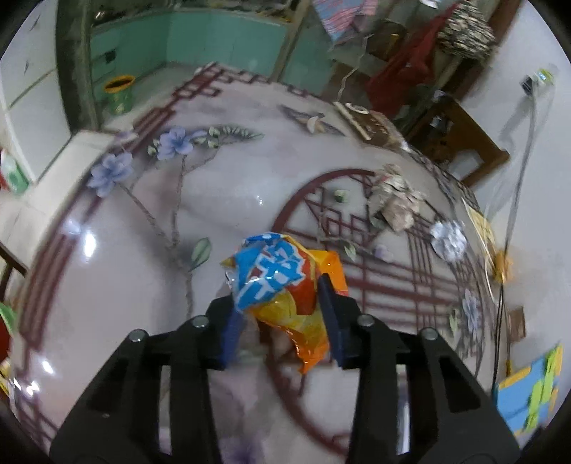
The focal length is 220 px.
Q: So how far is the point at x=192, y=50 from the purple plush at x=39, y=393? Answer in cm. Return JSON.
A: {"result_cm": null}
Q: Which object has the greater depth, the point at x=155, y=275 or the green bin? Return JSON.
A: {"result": "green bin"}
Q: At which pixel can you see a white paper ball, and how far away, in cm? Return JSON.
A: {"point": [448, 239], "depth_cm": 26.2}
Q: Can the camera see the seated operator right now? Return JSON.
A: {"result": false}
